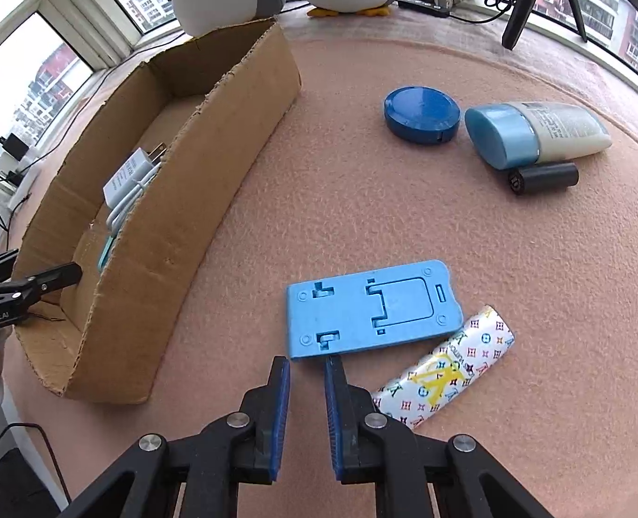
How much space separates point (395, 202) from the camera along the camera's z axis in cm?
14.8

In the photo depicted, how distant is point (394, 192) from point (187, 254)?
0.114 metres

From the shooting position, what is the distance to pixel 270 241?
0.508 feet

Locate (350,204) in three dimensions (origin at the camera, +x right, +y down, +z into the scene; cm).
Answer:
(1.7, -2.9, 15.3)

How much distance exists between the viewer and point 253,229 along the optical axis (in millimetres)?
160

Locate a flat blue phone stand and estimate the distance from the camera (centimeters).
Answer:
(373,312), 11.5 centimeters

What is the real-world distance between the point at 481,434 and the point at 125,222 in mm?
177

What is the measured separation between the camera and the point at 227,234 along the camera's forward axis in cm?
16.3

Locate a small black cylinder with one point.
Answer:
[544, 179]

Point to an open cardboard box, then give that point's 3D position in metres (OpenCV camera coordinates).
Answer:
[193,190], at (-0.060, -0.035, 0.129)

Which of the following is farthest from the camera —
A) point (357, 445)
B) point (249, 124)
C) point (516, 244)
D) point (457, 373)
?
point (249, 124)

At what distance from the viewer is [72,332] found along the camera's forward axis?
15.7 centimetres

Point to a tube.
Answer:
[539,132]

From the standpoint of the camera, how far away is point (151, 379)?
0.132m

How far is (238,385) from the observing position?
129 mm

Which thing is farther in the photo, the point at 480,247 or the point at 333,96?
the point at 333,96

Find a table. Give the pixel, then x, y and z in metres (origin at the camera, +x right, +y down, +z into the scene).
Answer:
(352, 209), at (0.018, -0.026, 0.152)

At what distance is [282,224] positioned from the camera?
0.157 meters

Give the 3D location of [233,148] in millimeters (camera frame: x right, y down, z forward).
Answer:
(-46, -62, 148)

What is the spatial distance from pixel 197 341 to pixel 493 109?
21.2 cm

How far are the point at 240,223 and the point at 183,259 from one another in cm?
4.0

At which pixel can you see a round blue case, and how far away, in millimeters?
[422, 113], 152 millimeters

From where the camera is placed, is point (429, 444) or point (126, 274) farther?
point (126, 274)
